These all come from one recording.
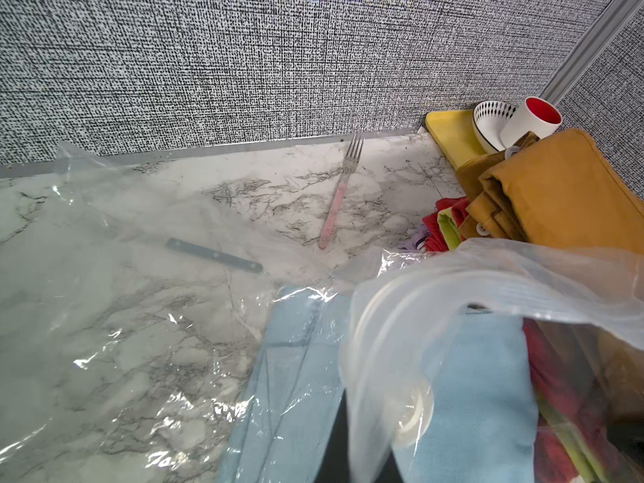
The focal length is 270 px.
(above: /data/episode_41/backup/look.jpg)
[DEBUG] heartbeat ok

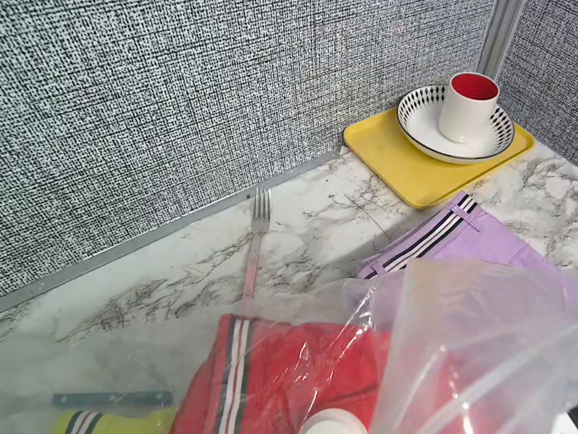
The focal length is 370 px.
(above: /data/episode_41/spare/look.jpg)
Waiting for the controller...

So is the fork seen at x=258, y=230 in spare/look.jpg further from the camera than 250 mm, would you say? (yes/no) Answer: Yes
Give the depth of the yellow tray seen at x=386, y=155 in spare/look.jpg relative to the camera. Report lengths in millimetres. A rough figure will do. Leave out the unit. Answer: 609
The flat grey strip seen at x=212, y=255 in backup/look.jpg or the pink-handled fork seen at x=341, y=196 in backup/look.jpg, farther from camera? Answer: pink-handled fork
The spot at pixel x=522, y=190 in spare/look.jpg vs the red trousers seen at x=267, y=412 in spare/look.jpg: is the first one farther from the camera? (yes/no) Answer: Yes
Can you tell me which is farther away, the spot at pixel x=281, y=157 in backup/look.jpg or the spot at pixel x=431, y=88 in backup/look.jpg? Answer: spot at pixel x=431, y=88 in backup/look.jpg
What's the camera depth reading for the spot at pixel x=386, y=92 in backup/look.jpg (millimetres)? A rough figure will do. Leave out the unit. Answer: 495
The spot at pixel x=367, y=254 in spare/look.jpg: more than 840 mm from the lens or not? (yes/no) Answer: No
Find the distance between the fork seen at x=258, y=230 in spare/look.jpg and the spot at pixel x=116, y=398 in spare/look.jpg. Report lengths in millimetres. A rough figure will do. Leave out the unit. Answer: 246
